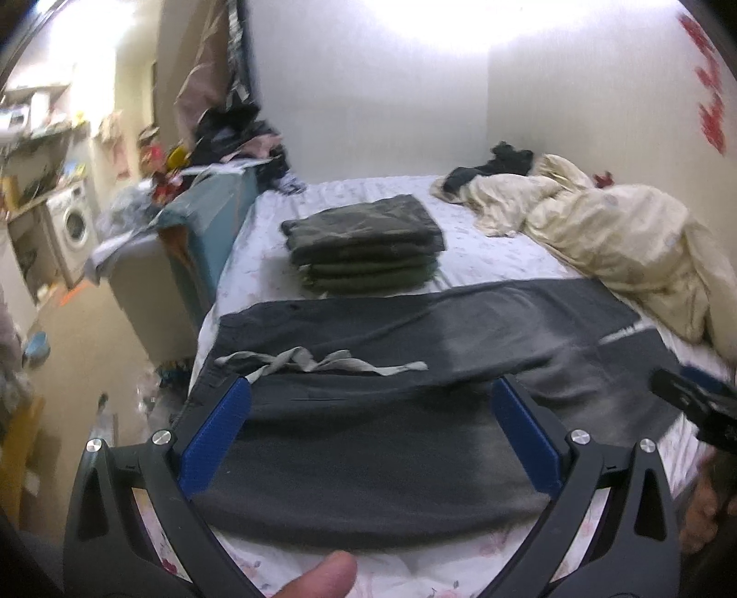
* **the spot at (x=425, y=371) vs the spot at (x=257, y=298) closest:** the spot at (x=425, y=371)
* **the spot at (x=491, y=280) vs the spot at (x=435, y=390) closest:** the spot at (x=435, y=390)
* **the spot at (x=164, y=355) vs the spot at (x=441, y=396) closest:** the spot at (x=441, y=396)
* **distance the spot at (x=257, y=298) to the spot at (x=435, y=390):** 37.1 cm
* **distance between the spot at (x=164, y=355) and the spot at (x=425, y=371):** 85.8 cm
